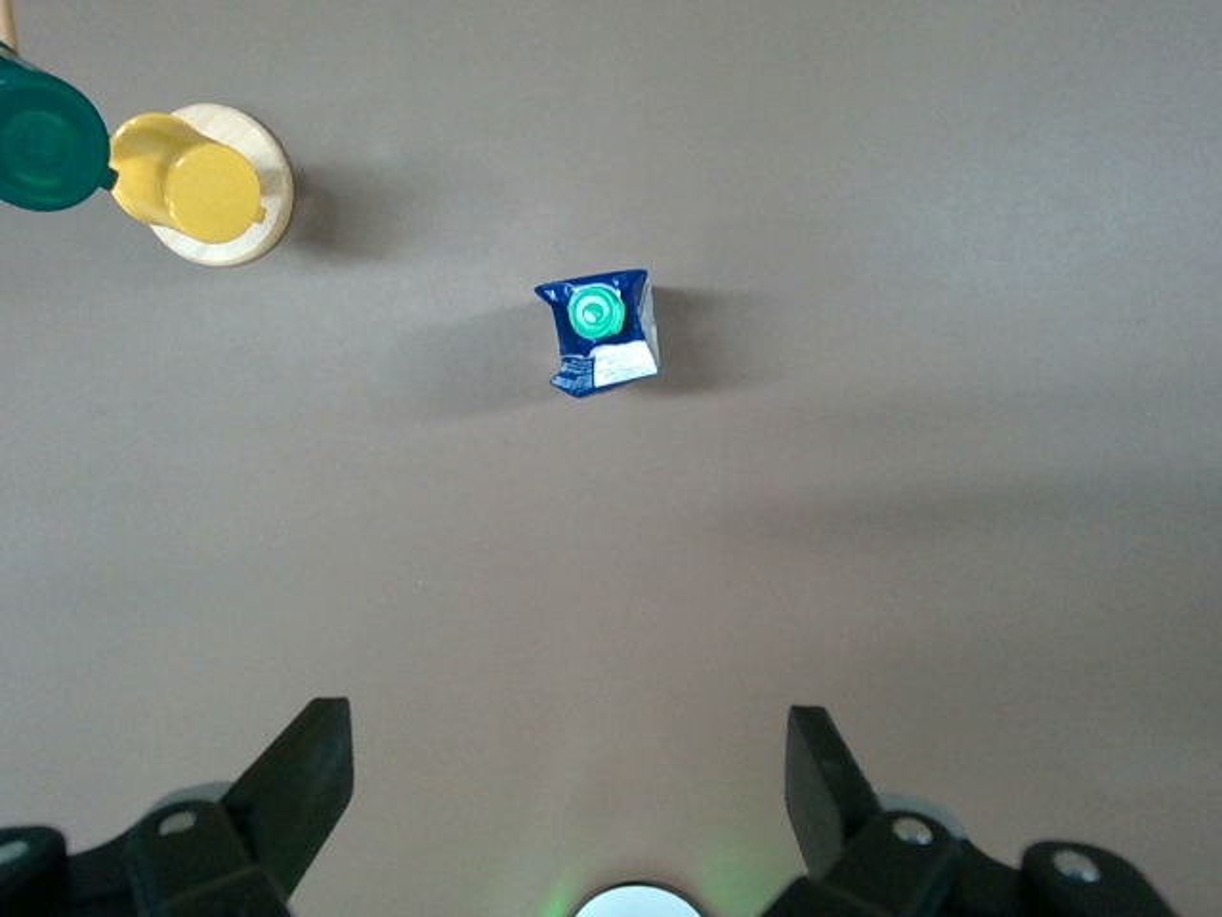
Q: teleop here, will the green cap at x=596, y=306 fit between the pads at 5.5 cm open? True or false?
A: True.
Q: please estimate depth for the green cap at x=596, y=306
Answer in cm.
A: Close to 44.5 cm.
